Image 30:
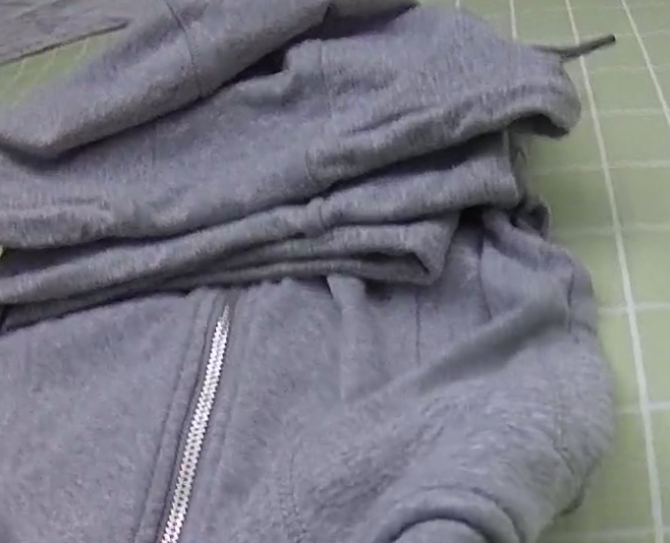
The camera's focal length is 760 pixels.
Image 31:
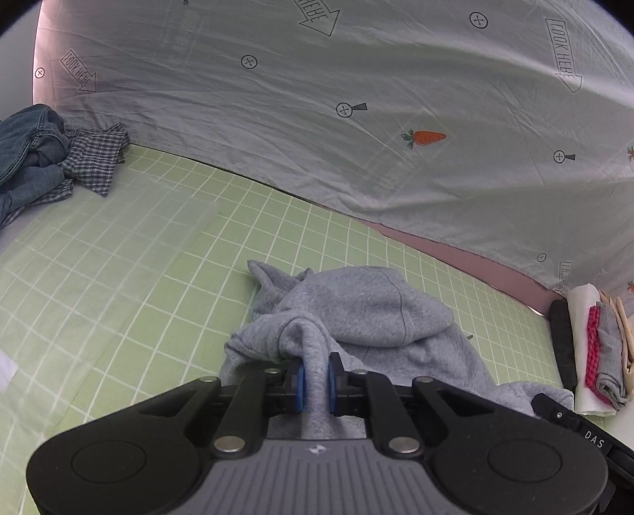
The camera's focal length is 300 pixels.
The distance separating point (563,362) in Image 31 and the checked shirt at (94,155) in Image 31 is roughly 42in.
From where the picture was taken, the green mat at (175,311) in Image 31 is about 12in away.
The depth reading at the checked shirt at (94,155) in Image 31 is 14in.
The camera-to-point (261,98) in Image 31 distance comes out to 17in.
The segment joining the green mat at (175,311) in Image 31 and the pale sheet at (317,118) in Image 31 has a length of 15in.
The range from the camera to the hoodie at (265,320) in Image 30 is 12in.
